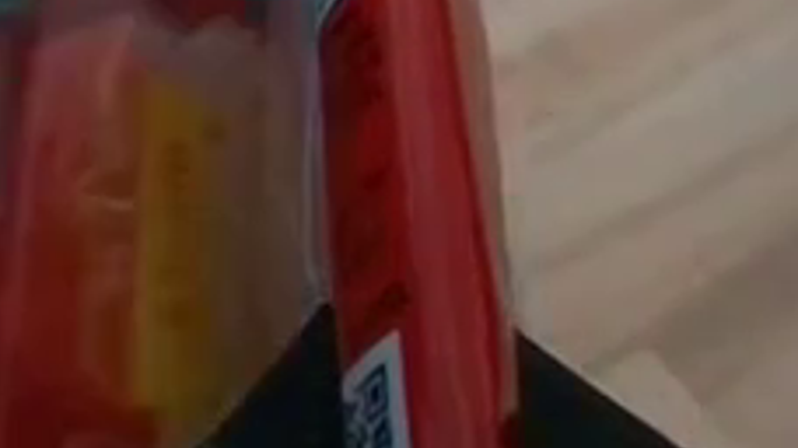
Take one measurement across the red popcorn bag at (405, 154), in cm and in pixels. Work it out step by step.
Real span: about 1.3 cm
Opposite edges: (324, 167), (491, 142)
Span in pixels = sqrt((491 - 324)^2 + (167 - 142)^2) = 169 px
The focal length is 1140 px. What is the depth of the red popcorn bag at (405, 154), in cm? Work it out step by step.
Distance = focal length * real span / span in pixels = 1140 * 1.3 / 169 = 8.8 cm
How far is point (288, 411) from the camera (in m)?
0.079
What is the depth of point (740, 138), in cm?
32.0
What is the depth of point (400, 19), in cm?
8.9
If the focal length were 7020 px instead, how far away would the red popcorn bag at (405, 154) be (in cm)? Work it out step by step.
Distance = focal length * real span / span in pixels = 7020 * 1.3 / 169 = 54.0 cm
